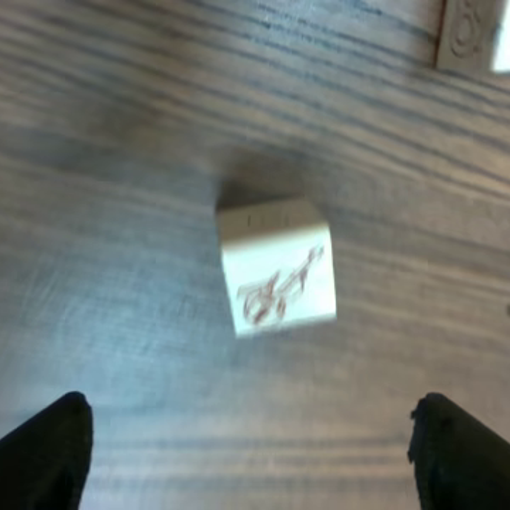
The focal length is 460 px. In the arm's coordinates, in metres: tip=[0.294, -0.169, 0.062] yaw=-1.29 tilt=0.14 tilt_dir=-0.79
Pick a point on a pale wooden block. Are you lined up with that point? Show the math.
Pale wooden block: pixel (272, 234)
Spot straight below the gripper: (229, 324)
Offset right in the image ~ 0.013 m
Offset up in the image ~ 0.026 m
Image right, in the arm's axes = (cos(yaw), sin(yaw)) = (cos(-1.29), sin(-1.29)) = (0.277, -0.961)
Image up, in the arm's axes = (-sin(yaw), cos(yaw)) = (0.961, 0.277)
Move = offset right * image right + offset up * image up = 0.013 * (0.277, -0.961) + 0.026 * (0.961, 0.277) = (0.029, -0.005) m
Target = tip + move = (0.294, -0.169) + (0.029, -0.005) = (0.323, -0.174) m
Distance to move = sqrt(0.029**2 + (-0.005)**2) = 0.029 m
Lined up (within 0.02 m)? 0.029 >= 0.02, so no
